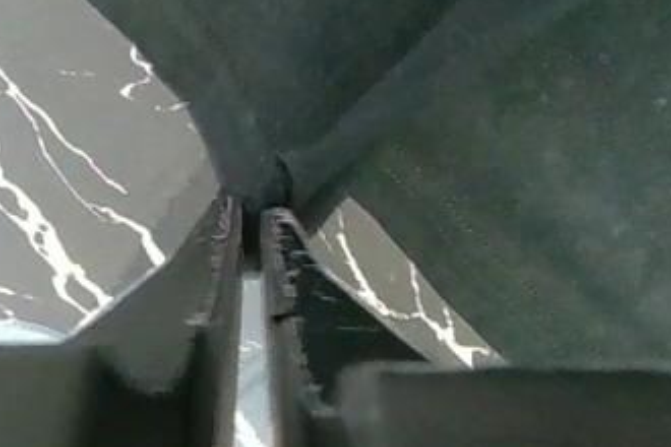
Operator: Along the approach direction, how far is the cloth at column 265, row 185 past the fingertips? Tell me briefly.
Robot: About 3.5 centimetres, forward only.
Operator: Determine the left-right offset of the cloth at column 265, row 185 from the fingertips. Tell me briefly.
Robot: Approximately 0.2 centimetres right.
